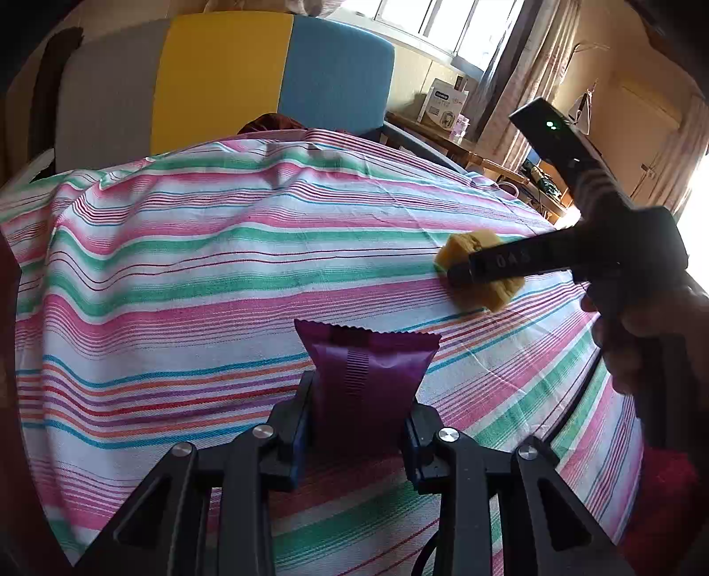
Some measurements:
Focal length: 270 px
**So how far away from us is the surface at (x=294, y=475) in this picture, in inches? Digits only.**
2.5

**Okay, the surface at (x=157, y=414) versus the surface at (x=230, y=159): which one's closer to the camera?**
surface at (x=157, y=414)

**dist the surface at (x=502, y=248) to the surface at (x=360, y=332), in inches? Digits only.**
3.7

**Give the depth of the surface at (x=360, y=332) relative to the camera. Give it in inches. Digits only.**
3.7

